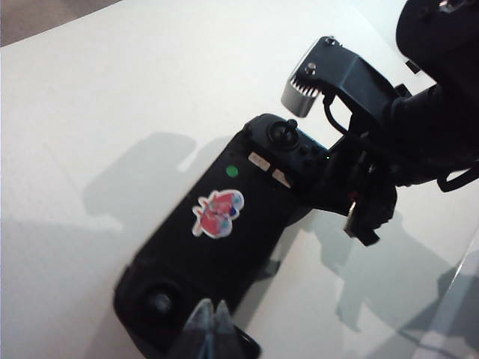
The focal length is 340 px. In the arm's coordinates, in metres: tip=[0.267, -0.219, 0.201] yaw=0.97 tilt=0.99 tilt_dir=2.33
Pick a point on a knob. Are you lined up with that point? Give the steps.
Knob: pixel (159, 303)
Going straight down, the gripper lands at: (162, 330)
Error right in the picture ≈ -0.004 m
Error up in the picture ≈ 0.015 m
Picture right, in the arm's axes = (cos(yaw), sin(yaw)) = (cos(0.97), sin(0.97)) = (0.565, 0.825)
Picture up, in the arm's axes = (-sin(yaw), cos(yaw)) = (-0.825, 0.565)
Move = error right * picture right + error up * picture up = -0.004 * (0.565, 0.825) + 0.015 * (-0.825, 0.565) = (-0.015, 0.005) m
Target = tip + move = (0.267, -0.219) + (-0.015, 0.005) = (0.252, -0.214) m
Length of the move = sqrt((-0.015)^2 + 0.005^2) = 0.016 m
Lined up (within 0.02 m)? 0.016 < 0.02, so yes
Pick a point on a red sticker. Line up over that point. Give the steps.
Red sticker: pixel (218, 213)
Going straight down, the gripper lands at: (162, 330)
Error right in the picture ≈ 0.033 m
Error up in the picture ≈ 0.084 m
Picture right, in the arm's axes = (cos(yaw), sin(yaw)) = (cos(0.97), sin(0.97)) = (0.565, 0.825)
Picture up, in the arm's axes = (-sin(yaw), cos(yaw)) = (-0.825, 0.565)
Move = error right * picture right + error up * picture up = 0.033 * (0.565, 0.825) + 0.084 * (-0.825, 0.565) = (-0.051, 0.075) m
Target = tip + move = (0.267, -0.219) + (-0.051, 0.075) = (0.216, -0.144) m
Length of the move = sqrt((-0.051)^2 + 0.075^2) = 0.091 m
Lined up to begin with (within 0.02 m)? 0.091 >= 0.02, so no
